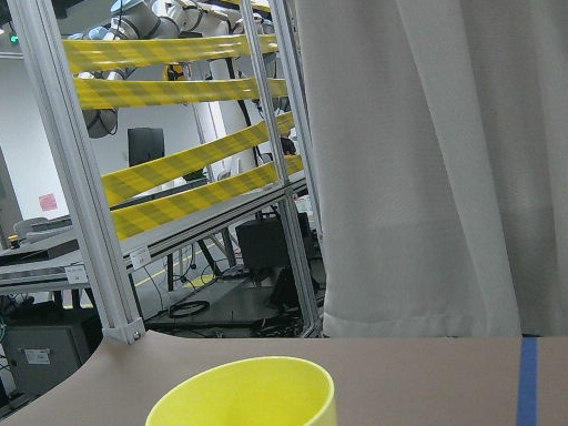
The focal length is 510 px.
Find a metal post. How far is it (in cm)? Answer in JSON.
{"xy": [70, 117], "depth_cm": 52.1}
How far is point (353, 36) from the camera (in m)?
0.960
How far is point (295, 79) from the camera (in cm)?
109.0
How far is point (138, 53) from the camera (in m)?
1.638
